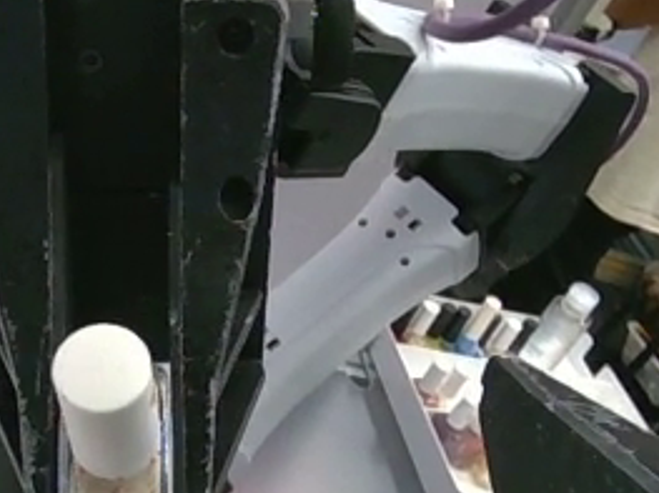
camera-relative depth of the bottle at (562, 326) versus the white cap at (103, 384): closer or farther?
Farther.
Direction check: does moving the white cap at (103, 384) to the bottle mean going left or right in the image?
Right.
Is the width of the white cap at (103, 384) shorter than 3 cm? True or false?
True.
